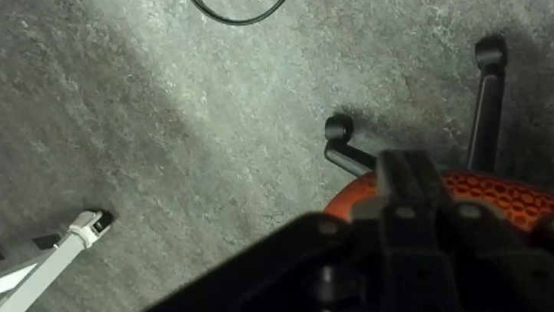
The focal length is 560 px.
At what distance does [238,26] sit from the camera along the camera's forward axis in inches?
45.63

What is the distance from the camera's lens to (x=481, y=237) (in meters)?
0.116

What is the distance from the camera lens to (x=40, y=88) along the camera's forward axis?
148.1 cm

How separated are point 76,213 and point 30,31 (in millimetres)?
586

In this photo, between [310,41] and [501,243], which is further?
[310,41]

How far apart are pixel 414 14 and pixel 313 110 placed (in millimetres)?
310

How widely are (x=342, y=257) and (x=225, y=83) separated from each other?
115.8 cm

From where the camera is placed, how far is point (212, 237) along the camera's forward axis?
5.133 ft

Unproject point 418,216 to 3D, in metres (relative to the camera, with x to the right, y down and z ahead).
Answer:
(0.032, 0.013, 0.126)

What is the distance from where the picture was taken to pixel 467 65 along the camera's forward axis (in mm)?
1018

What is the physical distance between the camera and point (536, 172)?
3.434 ft

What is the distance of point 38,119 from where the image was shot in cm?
155.3

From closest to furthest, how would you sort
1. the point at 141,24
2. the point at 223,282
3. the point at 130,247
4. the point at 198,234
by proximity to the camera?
the point at 223,282 → the point at 141,24 → the point at 198,234 → the point at 130,247

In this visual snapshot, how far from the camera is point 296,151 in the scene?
1291mm

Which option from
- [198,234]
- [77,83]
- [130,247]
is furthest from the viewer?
[130,247]

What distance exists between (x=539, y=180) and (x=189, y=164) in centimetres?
81.4

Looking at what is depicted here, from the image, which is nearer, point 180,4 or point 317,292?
point 317,292

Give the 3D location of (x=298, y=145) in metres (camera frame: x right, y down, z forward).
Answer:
(0.049, -0.024, 1.278)

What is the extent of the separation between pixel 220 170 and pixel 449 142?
57.4cm

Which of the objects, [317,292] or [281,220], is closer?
[317,292]

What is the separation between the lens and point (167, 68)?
1294 mm

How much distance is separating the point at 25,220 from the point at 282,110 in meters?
1.064

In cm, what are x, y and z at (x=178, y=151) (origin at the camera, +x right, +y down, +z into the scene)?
(-24.7, -1.2, 142.9)
